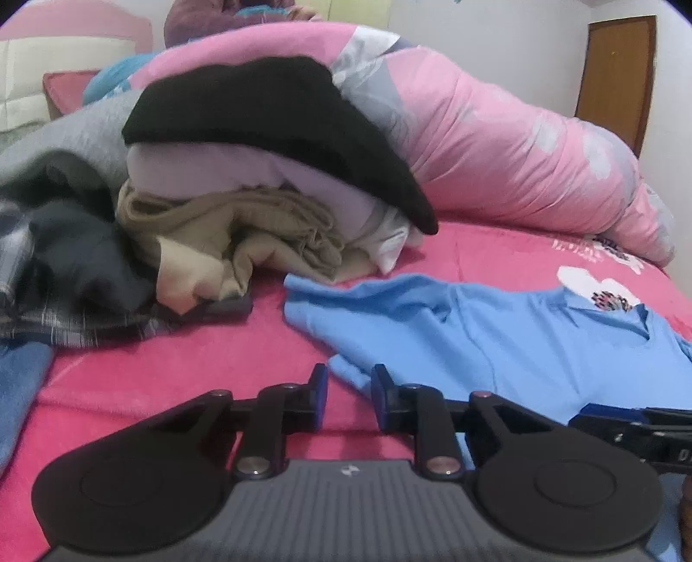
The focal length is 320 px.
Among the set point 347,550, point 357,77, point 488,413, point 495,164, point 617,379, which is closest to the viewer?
point 347,550

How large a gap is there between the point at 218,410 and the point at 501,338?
20.9cm

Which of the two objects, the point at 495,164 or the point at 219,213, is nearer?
the point at 219,213

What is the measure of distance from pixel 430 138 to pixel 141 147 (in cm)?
32.8

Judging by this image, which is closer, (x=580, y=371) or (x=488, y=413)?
(x=488, y=413)

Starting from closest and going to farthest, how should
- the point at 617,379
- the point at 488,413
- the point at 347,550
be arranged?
the point at 347,550, the point at 488,413, the point at 617,379

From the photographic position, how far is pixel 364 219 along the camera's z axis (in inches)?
10.63

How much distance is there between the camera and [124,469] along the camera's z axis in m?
0.049

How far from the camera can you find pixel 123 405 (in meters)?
0.128

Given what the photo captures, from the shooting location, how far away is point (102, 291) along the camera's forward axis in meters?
0.148

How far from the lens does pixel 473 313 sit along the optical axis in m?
0.247

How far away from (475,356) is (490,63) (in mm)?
2584

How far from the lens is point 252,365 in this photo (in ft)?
0.580

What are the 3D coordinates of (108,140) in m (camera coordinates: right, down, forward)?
(-0.175, -0.111, 0.165)

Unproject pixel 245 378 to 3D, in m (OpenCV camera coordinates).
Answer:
(-0.057, 0.047, 0.167)

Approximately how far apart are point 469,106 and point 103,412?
49.1 cm

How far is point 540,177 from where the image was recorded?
1.361 feet

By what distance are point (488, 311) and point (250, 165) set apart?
0.215m

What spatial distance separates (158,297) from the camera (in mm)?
175

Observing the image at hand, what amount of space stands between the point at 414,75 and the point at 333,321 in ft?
1.143

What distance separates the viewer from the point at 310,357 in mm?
191

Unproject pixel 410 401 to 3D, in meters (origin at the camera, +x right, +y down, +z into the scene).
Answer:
(0.019, 0.035, 0.098)

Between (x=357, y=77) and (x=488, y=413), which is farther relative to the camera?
(x=357, y=77)
